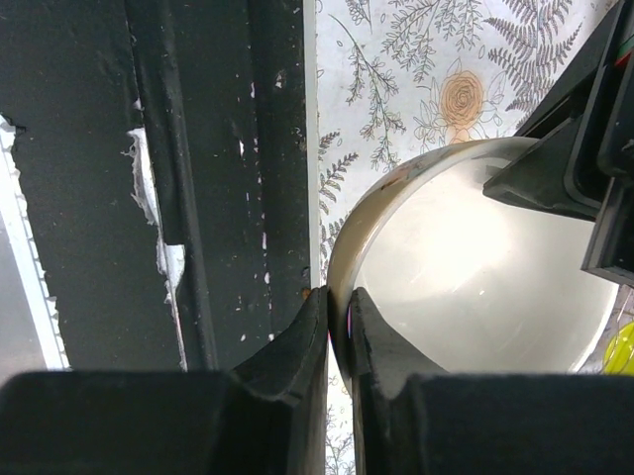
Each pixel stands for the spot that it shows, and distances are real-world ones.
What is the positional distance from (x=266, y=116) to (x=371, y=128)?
7.0 centimetres

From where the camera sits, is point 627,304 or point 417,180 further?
point 627,304

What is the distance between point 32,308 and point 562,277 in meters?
0.255

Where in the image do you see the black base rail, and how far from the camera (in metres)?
[216,148], 0.244 metres

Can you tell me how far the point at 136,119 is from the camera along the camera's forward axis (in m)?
0.221

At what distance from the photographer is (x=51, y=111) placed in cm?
20.7

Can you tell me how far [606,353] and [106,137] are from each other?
0.479 m

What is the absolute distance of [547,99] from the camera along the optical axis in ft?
0.429

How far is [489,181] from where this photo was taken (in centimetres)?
15.2

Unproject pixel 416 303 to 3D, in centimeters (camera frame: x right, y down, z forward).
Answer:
(4.0, 2.6, 17.0)

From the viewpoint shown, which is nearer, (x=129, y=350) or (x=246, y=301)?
(x=129, y=350)

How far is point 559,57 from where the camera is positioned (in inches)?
12.82

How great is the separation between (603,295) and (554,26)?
25.0 centimetres

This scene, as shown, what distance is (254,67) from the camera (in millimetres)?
241

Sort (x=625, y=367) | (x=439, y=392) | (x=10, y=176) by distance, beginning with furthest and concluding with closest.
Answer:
(x=625, y=367), (x=10, y=176), (x=439, y=392)

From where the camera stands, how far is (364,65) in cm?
26.5

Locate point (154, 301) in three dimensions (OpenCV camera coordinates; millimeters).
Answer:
(-93, 37, 251)

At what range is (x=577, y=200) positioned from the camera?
10.1 centimetres
